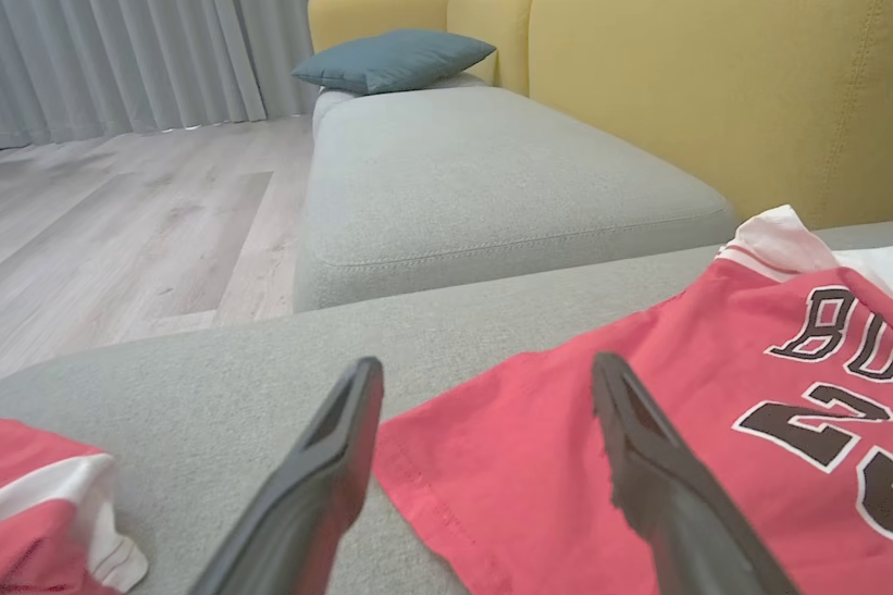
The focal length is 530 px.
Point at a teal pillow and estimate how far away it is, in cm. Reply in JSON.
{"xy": [392, 59], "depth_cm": 154.7}
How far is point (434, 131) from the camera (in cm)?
95.5
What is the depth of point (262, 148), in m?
2.659
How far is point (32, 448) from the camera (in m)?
0.228
